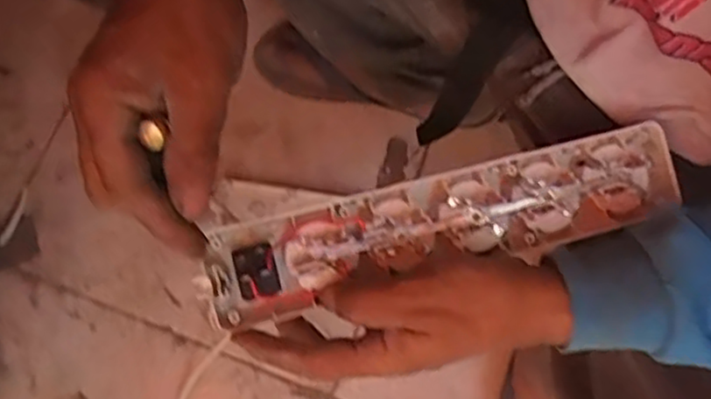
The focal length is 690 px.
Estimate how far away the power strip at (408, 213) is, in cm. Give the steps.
Edge pixels: (195, 284), (676, 173)
Actual size ≈ 28.0 cm
Size in pixels = √((676 - 195)² + (284 - 173)²) = 494 px
Distance = focal length · actual size / size in pixels = 690 · 28.0 / 494 = 39.1 cm
